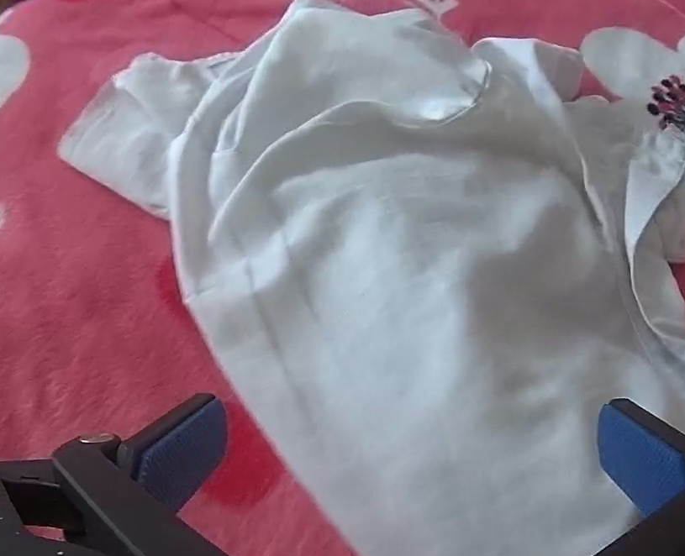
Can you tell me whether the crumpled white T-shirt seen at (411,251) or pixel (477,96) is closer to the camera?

crumpled white T-shirt seen at (411,251)

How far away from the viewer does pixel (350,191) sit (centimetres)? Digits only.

26.9

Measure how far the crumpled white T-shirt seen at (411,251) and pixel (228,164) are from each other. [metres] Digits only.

0.097

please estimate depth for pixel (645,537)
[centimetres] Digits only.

6.8

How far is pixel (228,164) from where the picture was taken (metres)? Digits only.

0.286

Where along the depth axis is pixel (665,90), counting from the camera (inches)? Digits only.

15.7

